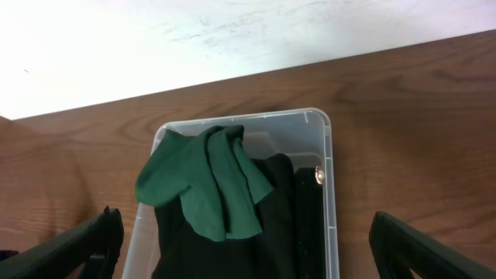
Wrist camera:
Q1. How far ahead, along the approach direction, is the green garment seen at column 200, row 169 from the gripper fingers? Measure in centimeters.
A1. About 20.4 centimeters

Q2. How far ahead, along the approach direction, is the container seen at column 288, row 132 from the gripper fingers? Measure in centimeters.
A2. About 30.1 centimeters

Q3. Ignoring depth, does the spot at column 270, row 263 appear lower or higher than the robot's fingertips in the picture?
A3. Lower

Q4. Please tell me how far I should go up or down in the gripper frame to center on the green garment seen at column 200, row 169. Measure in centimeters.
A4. Down 9.8 centimeters

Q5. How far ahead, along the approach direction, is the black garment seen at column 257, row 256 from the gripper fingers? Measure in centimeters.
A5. About 14.0 centimeters

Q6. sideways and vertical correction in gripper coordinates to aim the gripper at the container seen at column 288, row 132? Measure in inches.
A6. Right 2.6 inches / down 3.4 inches

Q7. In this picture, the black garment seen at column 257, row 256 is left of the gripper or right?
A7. Right

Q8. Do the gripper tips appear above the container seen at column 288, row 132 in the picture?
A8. No

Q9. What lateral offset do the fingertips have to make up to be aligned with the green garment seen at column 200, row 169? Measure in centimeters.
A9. Left 5.9 centimeters

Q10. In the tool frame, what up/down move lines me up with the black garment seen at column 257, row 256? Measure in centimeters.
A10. Down 18.0 centimeters

